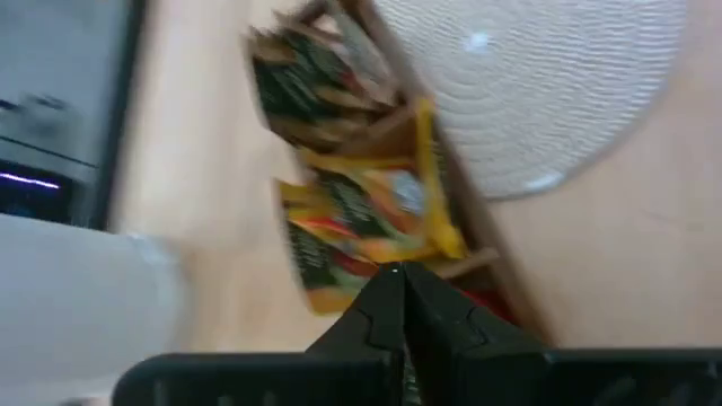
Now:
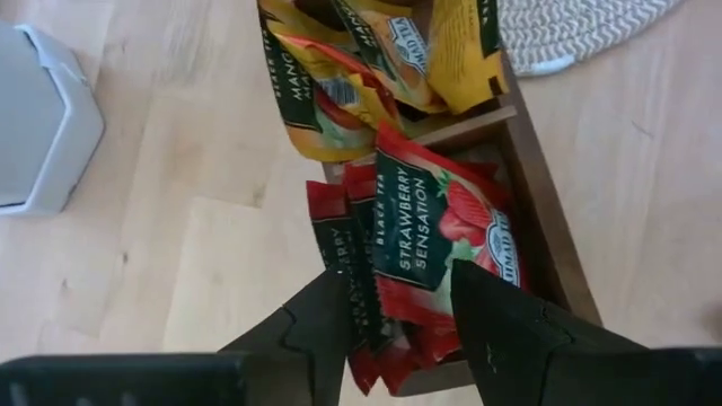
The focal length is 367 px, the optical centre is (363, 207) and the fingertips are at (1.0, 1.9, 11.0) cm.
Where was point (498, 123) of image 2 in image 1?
[483, 266]
